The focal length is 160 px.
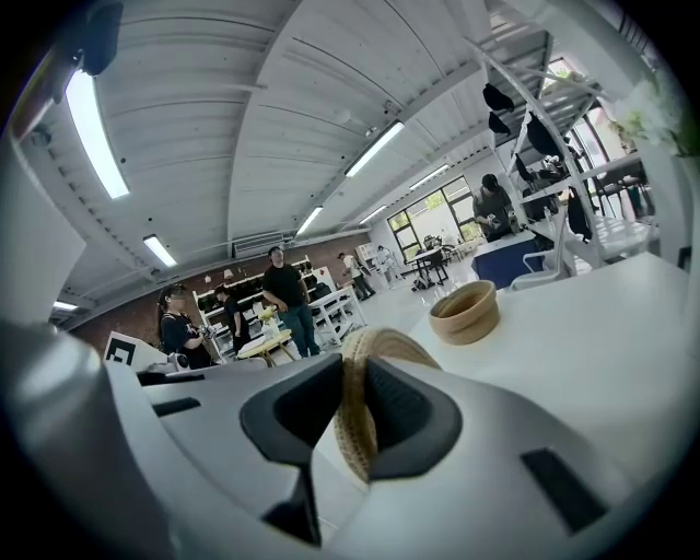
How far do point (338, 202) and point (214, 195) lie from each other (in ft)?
9.765

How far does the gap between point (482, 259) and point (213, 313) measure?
15.511ft

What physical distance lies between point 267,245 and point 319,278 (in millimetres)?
1754

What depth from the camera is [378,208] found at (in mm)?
4977

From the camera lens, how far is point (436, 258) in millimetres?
4007

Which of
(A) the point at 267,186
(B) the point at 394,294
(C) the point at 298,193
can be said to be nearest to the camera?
(A) the point at 267,186

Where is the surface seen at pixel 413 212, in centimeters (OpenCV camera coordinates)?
(188.0, -202.6, 497.0)

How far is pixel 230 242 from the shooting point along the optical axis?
10.220 ft

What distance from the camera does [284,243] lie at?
177.05 inches

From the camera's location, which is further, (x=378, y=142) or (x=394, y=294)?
(x=394, y=294)

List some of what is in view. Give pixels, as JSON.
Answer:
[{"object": "lid", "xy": [378, 340]}]

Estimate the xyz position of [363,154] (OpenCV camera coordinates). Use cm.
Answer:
(11.8, -179.1, 212.4)

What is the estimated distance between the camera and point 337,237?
5271 mm

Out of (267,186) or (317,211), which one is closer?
(267,186)

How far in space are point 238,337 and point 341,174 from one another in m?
3.791

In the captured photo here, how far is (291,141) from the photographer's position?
1.748 m

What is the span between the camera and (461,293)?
43.8 cm

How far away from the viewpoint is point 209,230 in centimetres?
255.9
